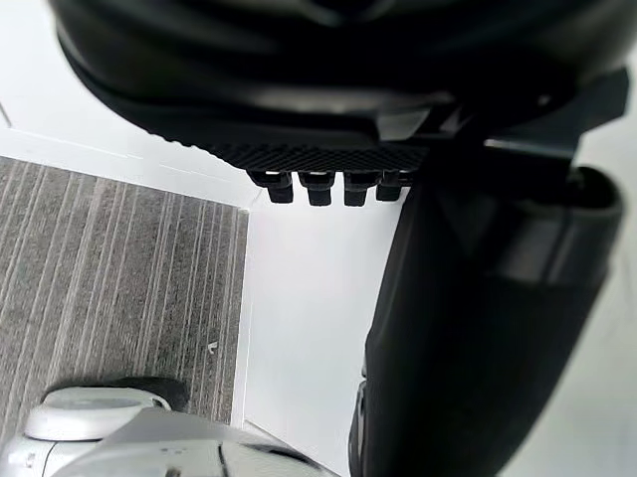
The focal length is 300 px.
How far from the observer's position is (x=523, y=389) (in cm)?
5.3

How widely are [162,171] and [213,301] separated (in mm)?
272

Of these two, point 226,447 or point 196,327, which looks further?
point 196,327

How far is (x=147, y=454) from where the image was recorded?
0.148 metres

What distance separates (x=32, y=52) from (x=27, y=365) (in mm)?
446

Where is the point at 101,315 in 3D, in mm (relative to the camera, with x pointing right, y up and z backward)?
(-399, -108, -521)

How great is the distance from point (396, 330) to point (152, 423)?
0.805 ft

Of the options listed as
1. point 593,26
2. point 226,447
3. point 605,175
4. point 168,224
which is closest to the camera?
point 593,26

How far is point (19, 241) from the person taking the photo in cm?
49.5

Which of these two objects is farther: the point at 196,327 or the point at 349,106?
the point at 196,327

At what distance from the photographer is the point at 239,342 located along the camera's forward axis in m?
0.599

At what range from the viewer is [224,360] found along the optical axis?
0.594 meters

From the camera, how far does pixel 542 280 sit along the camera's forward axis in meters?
0.050

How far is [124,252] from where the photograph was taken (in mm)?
565

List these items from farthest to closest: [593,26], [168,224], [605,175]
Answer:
1. [168,224]
2. [605,175]
3. [593,26]

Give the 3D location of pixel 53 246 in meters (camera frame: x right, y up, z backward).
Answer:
(-0.480, 0.011, -0.515)

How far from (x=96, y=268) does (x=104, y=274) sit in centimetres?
1.7

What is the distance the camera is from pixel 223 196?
65.3 cm

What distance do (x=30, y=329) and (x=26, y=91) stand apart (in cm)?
35.6

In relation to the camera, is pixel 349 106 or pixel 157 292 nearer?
pixel 349 106

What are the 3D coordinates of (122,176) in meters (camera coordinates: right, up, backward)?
(-0.404, 0.151, -0.584)

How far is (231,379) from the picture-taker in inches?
23.16

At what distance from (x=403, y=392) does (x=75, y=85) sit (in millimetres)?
545
